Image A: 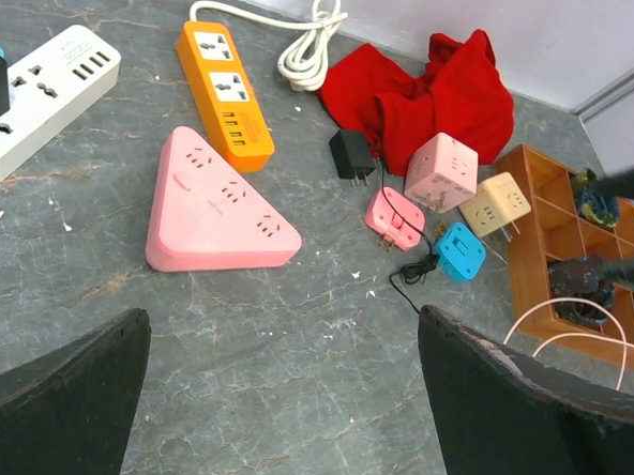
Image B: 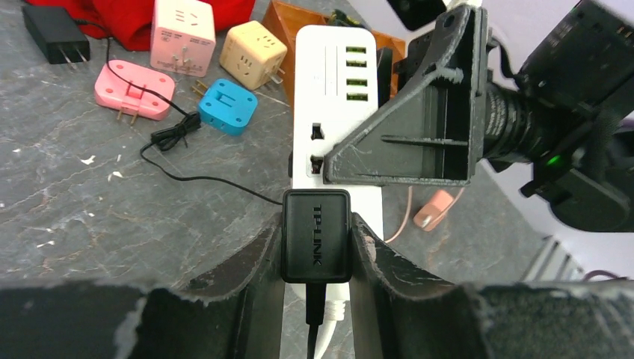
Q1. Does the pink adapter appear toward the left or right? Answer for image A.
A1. Left.

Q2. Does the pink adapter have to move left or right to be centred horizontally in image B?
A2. Right.

